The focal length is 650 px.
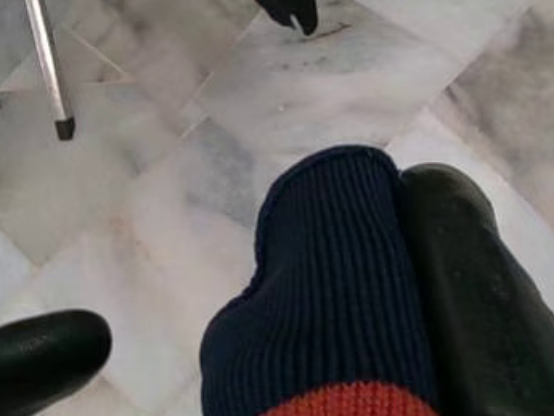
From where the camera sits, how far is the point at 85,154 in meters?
1.004

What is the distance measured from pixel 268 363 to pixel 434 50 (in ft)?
3.267

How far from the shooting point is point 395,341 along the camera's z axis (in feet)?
0.211

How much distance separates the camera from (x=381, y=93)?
975mm

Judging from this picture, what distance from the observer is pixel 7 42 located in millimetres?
1127

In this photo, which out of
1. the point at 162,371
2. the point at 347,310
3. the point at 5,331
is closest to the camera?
the point at 347,310

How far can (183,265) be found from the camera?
2.981 ft

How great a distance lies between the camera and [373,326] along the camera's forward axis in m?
0.065

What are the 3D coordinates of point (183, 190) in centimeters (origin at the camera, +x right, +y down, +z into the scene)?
(-13.8, -2.7, 95.5)

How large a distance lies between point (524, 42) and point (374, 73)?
23.6 centimetres

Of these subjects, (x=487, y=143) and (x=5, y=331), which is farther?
(x=487, y=143)

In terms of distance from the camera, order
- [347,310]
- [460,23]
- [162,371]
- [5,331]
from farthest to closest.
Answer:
[460,23] > [162,371] > [5,331] > [347,310]

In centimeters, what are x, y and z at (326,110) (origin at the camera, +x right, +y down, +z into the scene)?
(7.5, -15.0, 97.7)

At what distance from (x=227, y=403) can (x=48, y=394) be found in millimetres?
83

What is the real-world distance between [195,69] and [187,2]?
150 millimetres

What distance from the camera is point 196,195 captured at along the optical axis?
3.111 ft

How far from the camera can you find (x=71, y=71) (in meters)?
1.077

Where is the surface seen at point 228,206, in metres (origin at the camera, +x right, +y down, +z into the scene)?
(-0.070, -0.004, 0.934)

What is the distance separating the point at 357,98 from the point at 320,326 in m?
0.936

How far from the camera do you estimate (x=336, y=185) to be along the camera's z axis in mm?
82

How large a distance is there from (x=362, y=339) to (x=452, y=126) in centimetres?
91.7

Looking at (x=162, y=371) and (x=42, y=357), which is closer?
(x=42, y=357)
